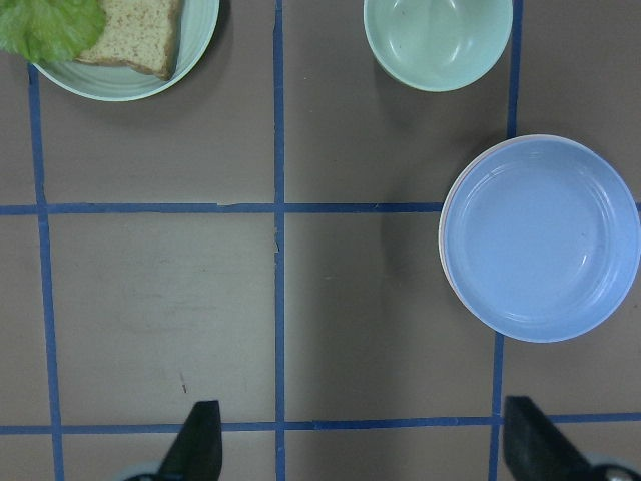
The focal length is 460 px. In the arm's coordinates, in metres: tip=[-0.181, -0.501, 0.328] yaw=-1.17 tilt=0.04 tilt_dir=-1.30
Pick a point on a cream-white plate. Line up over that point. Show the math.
Cream-white plate: pixel (110, 84)
Spot straight below the gripper: (322, 261)
Error right in the picture ≈ -0.205 m
Error up in the picture ≈ 0.180 m
Picture right, in the arm's axes = (cos(yaw), sin(yaw)) = (cos(-1.17), sin(-1.17)) = (0.390, -0.921)
Picture up, in the arm's axes = (-sin(yaw), cos(yaw)) = (0.921, 0.390)
Move = error right · picture right + error up · picture up = -0.205 · (0.390, -0.921) + 0.180 · (0.921, 0.390) = (0.086, 0.259) m
New position = tip + move = (-0.181, -0.501) + (0.086, 0.259) = (-0.095, -0.242) m
Length of the move = √(0.086² + 0.259²) = 0.273 m
Lined up before the move (within 0.02 m)? 0.273 ≥ 0.02, so no
